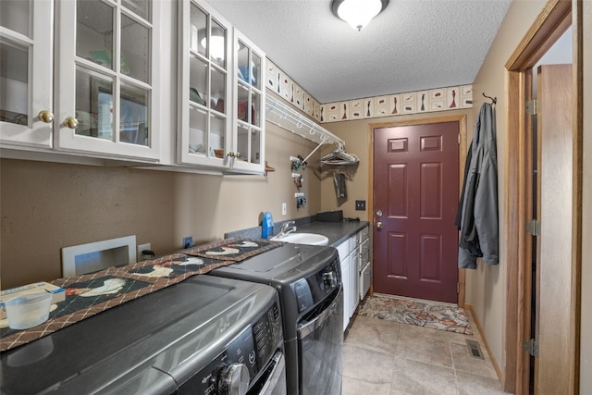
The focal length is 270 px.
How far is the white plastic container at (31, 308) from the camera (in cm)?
62.8
